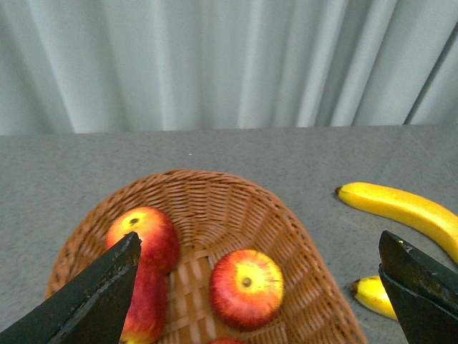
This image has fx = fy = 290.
Prompt: How much left-right adjustment before the fingers are lined up with the banana at pixel <363, 289>?
Response: I'd say 12.7 centimeters to the right.

Prompt: The apple basket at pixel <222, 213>: nearer than 60 centimeters to the end effector's fingertips? Answer yes or no.
Response: yes

Prompt: Determine if the end effector, advanced 8 centimeters along its pointing direction, would still be short of the banana at pixel <363, 289>. Answer yes or no.
Response: yes

